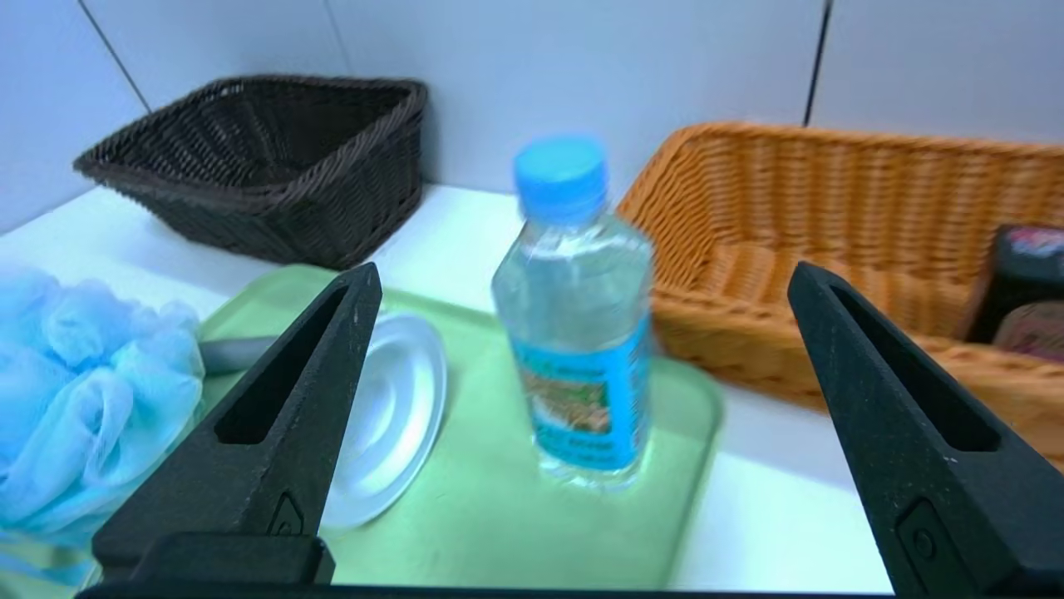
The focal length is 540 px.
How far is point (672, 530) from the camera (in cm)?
26.2
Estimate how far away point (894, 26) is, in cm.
30.9
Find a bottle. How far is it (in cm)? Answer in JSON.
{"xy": [575, 324], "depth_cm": 19.7}
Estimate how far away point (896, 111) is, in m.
0.34
